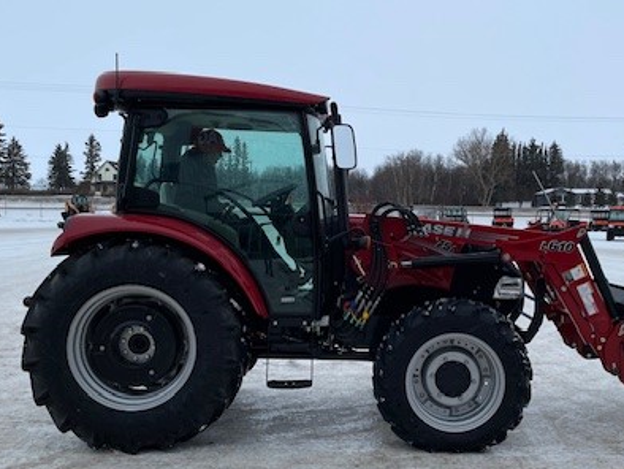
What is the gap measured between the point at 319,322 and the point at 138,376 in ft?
3.74

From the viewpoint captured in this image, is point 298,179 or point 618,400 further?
point 618,400

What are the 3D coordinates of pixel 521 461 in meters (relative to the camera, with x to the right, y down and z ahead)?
(1.23, 1.33, 4.70)

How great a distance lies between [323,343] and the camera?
207 inches

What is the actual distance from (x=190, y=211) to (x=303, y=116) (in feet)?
2.96

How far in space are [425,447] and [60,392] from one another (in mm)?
2168

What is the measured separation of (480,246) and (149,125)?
2.21m

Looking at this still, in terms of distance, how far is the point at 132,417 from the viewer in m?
4.86

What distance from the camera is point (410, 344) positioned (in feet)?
15.8

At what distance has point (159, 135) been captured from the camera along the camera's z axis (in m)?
5.09

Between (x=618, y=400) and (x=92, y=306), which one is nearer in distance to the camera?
(x=92, y=306)

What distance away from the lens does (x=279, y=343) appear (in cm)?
527

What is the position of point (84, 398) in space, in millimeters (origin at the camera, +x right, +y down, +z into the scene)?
(-1329, 963, 4891)

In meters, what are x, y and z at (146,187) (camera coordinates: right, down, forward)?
(-1.01, -0.28, 5.13)

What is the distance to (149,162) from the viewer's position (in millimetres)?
5117

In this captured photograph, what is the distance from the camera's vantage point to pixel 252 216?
201 inches

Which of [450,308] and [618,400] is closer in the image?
[450,308]

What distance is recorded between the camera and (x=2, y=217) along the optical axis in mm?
58428

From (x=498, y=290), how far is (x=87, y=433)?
268 centimetres

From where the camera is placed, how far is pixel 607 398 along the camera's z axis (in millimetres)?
6418

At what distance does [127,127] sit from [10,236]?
2944cm
